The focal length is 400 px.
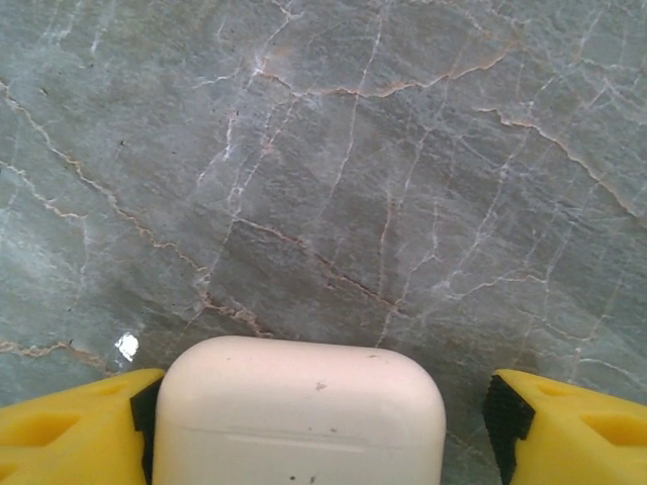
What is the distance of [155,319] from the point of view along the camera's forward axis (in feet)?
0.315

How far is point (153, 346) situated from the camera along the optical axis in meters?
0.096

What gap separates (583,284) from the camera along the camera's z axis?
0.307ft

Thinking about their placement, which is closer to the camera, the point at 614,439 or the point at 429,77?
the point at 614,439

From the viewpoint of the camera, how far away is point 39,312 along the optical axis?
0.097 metres

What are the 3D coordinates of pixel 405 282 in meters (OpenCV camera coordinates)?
(0.019, 0.010, 0.095)

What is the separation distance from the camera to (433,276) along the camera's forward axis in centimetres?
9.5

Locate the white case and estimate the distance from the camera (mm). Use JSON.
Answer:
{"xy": [298, 388], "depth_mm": 71}

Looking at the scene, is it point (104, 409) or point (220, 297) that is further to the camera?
point (220, 297)

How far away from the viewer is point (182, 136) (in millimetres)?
96

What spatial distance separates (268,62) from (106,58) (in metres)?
0.040

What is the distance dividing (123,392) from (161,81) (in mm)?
72

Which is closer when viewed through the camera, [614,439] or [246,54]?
[614,439]

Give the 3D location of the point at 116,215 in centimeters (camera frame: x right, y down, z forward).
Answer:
(-5.2, -0.6, 9.7)

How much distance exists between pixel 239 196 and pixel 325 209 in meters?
0.021

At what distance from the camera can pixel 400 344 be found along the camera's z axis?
0.095m

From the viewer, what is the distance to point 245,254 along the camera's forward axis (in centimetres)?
9.6

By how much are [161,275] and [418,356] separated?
65mm
